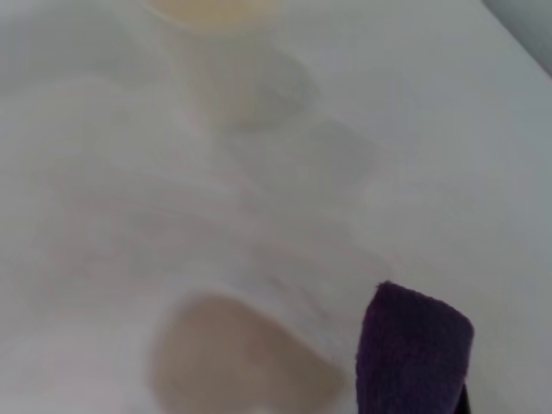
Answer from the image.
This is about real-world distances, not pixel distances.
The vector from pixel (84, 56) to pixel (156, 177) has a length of 12 centimeters.
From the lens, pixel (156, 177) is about 35 centimeters away.
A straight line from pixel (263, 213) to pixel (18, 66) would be 21 centimeters long.
